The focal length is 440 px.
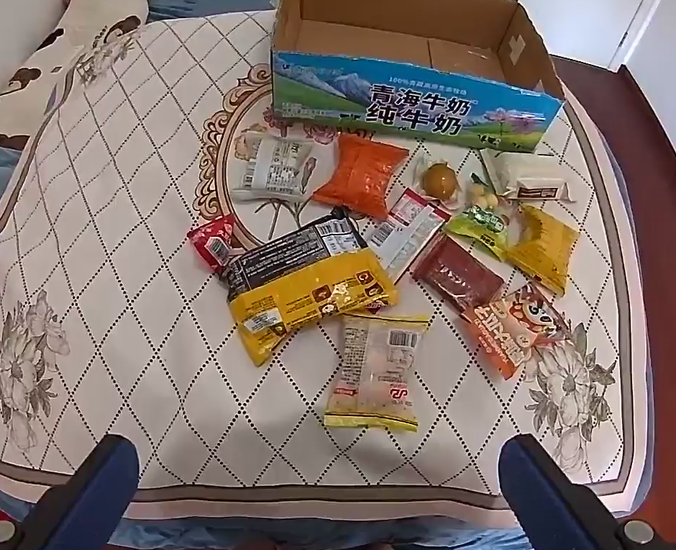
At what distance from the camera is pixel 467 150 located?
507mm

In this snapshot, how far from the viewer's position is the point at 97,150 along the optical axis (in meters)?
0.501

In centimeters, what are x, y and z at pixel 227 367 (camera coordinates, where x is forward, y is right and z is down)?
(40.9, -10.6, 8.8)

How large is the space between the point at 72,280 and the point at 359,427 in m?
0.351

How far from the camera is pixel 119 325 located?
41.8cm

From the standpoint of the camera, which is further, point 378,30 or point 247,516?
point 378,30

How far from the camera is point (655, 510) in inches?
39.91

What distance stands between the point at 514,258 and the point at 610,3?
2153mm

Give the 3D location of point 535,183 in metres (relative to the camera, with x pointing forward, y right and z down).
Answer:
(0.487, 0.237, -0.113)

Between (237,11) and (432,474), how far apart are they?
144.7 centimetres

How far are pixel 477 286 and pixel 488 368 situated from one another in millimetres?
85

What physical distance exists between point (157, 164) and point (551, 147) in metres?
0.495

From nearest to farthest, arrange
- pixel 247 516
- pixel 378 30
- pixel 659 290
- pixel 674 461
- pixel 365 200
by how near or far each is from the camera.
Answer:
1. pixel 247 516
2. pixel 365 200
3. pixel 378 30
4. pixel 674 461
5. pixel 659 290

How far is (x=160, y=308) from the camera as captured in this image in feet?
1.398

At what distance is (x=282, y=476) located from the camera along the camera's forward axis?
390 millimetres

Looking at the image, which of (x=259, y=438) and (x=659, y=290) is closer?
(x=259, y=438)

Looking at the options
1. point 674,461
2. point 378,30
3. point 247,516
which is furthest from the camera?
point 674,461

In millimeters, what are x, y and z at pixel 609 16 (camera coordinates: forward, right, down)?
(1670, 1407, -1359)

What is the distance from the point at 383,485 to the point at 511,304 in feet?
0.734

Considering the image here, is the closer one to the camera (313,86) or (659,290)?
(313,86)

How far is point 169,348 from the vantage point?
413 mm

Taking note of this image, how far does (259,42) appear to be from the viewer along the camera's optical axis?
1.870ft

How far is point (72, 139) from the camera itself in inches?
20.19
